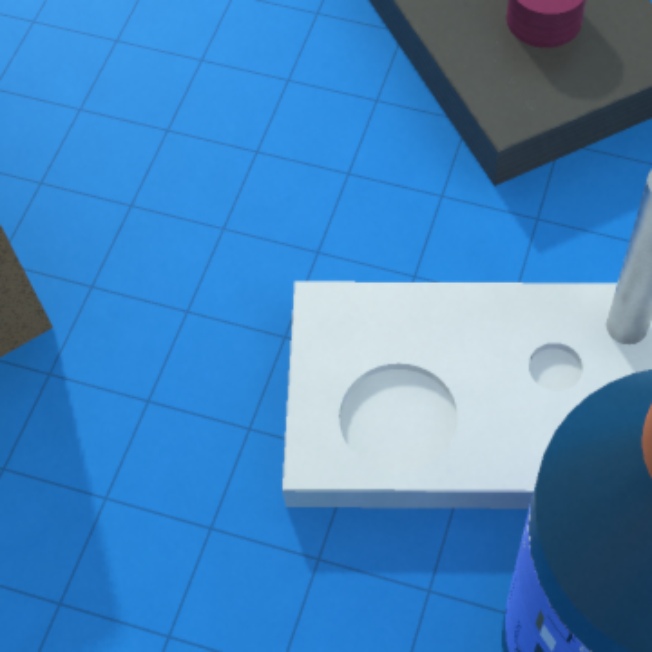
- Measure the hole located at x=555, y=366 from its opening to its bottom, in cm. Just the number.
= 0.3
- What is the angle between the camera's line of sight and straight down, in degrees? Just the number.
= 29
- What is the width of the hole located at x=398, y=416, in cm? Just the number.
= 3.2
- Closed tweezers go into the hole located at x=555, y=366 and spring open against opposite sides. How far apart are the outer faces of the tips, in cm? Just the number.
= 1.5
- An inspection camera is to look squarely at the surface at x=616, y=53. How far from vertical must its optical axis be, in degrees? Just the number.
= 0
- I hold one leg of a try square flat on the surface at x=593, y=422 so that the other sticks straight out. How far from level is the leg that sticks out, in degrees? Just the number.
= 33
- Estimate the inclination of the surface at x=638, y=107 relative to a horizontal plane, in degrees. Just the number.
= 90
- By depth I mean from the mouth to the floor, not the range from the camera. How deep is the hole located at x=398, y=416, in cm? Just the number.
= 0.4
